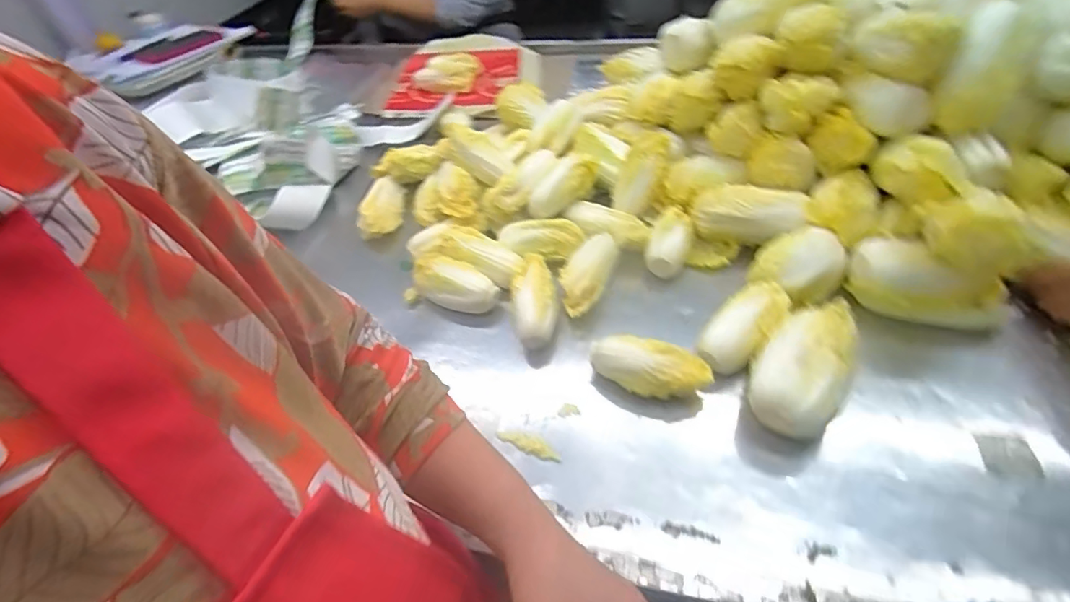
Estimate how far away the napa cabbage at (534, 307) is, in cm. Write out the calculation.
Endpoints: (526, 256), (542, 348)
True size ≈ 10.6 cm
Apparent size = √((542 − 526)² + (348 − 256)²) = 93 px
Focal length ≈ 520 px
Depth = focal length × true size ÷ apparent size = 520 × 10.6 ÷ 93 = 59.3 cm
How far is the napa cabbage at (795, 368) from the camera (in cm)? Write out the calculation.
Endpoints: (802, 308), (802, 440)
True size ≈ 12.8 cm
Apparent size = 440 − 308 = 132 px
Depth = focal length × true size ÷ apparent size = 520 × 12.8 ÷ 132 = 50.4 cm
